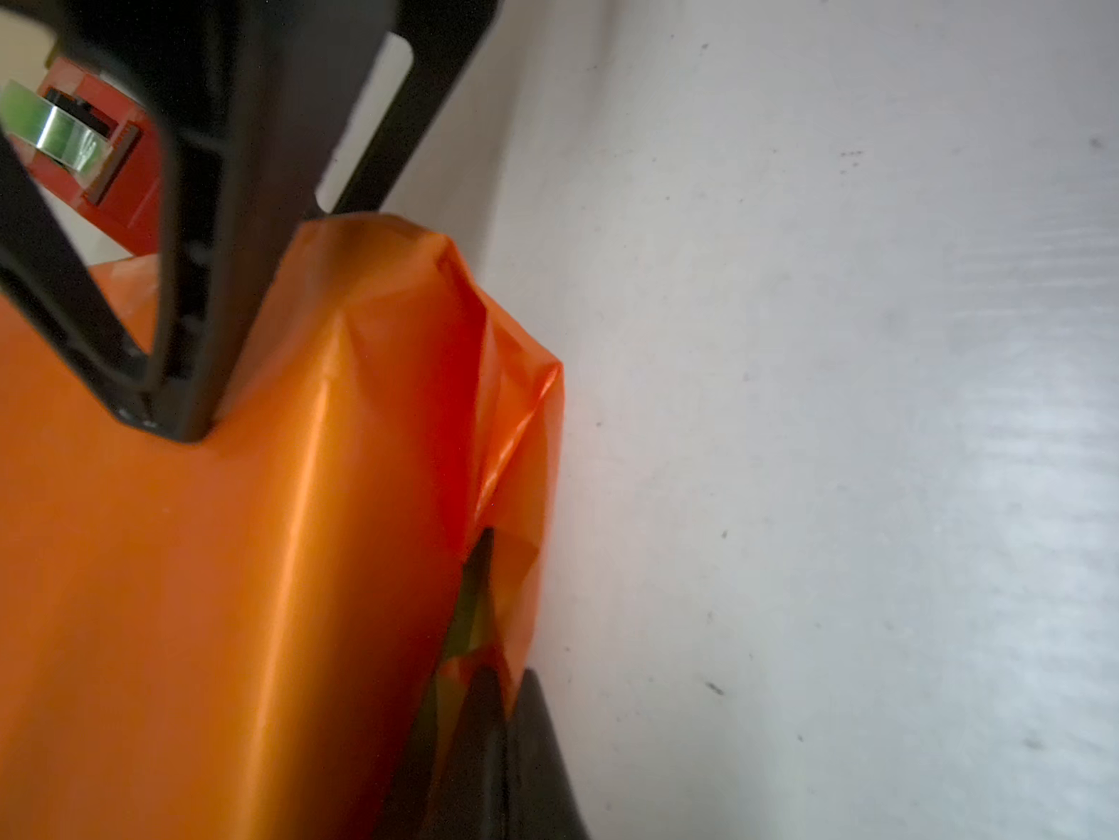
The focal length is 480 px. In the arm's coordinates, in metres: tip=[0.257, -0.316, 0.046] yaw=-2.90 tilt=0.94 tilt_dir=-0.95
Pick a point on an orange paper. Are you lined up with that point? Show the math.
Orange paper: at (137, 628)
Spot straight below the gripper: (566, 684)
Error right in the image: about -0.054 m
Error up in the image: about 0.013 m
Image right, in the arm's axes = (cos(yaw), sin(yaw)) = (cos(-2.90), sin(-2.90)) = (-0.971, -0.239)
Image up, in the arm's axes = (-sin(yaw), cos(yaw)) = (0.239, -0.971)
Move = error right * image right + error up * image up = -0.054 * (-0.971, -0.239) + 0.013 * (0.239, -0.971) = (0.056, 0.000) m
Target = tip + move = (0.257, -0.316) + (0.056, 0.000) = (0.313, -0.316) m
Length of the move = sqrt(0.056^2 + 0.000^2) = 0.056 m
Lined up (within 0.02 m)? 0.056 >= 0.02, so no
